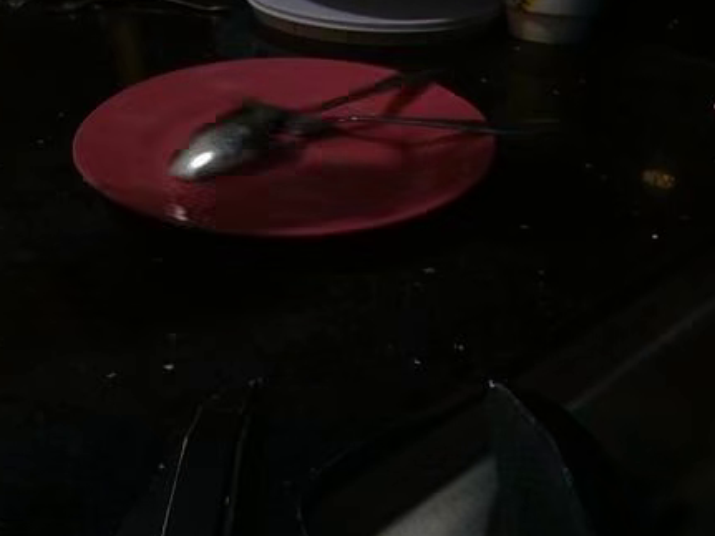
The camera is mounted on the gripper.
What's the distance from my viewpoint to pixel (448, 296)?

28.2 cm

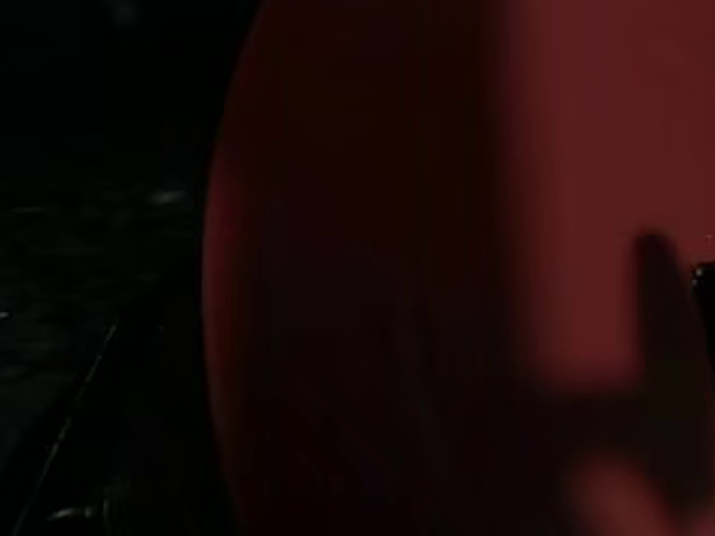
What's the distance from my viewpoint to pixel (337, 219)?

10.3 cm

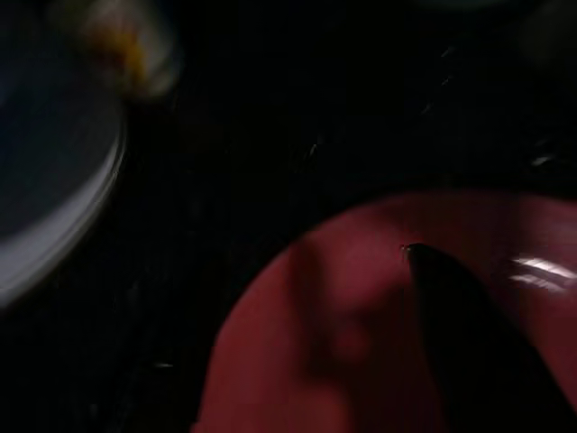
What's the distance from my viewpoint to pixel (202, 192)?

26.5 cm

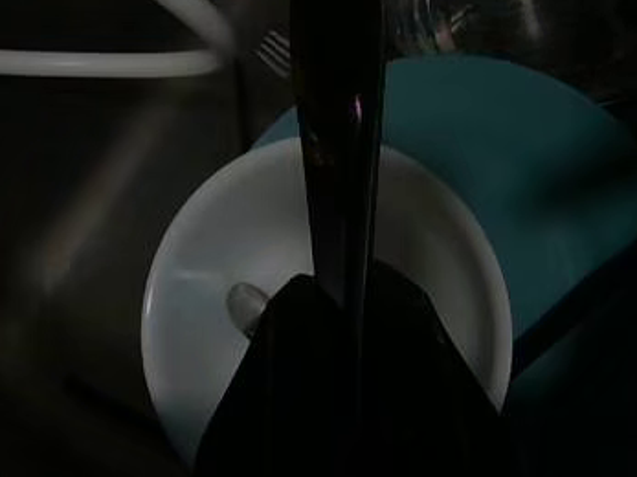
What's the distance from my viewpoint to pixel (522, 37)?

34.9 cm

